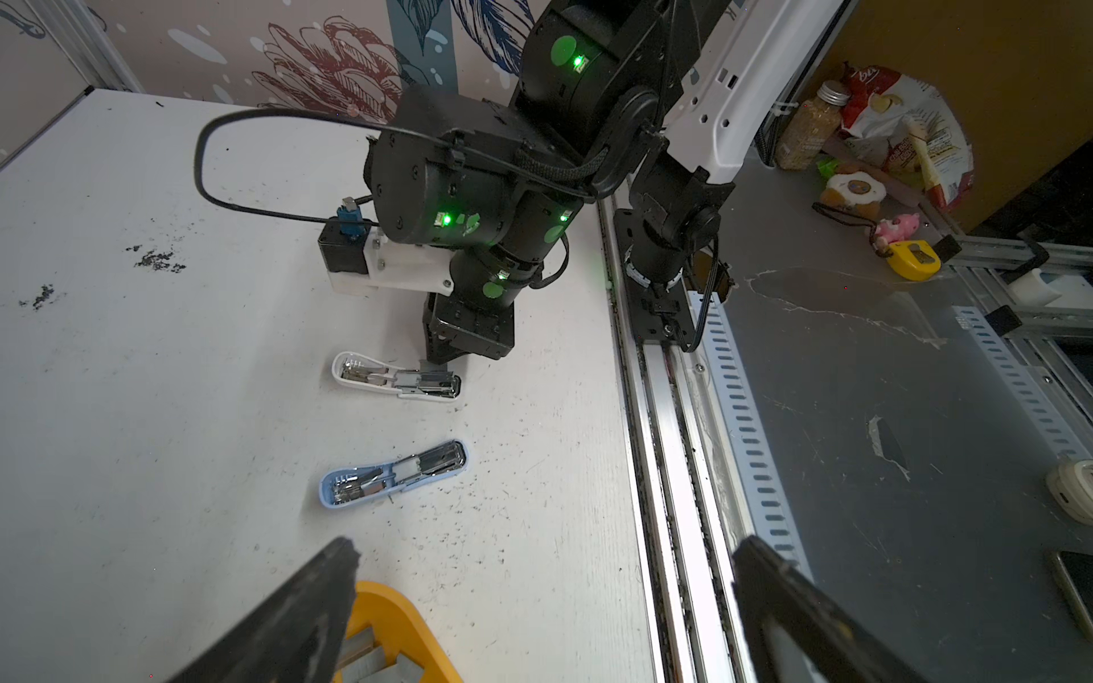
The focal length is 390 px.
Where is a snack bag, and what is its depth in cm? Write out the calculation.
Position in the image: (901, 129)
Edges: (851, 94), (973, 170)
Size in pixels = √((973 − 851)² + (170 − 94)²) = 144 px
Real size ≈ 20.2 cm
Distance from the camera = focal length × real size ÷ size in pixels = 390 × 20.2 ÷ 144 = 54.7 cm
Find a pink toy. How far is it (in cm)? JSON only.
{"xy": [897, 229], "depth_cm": 54.4}
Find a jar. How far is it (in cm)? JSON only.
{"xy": [817, 117], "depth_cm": 57.3}
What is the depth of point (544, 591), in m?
0.296
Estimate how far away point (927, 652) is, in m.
0.305
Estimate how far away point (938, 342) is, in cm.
47.9
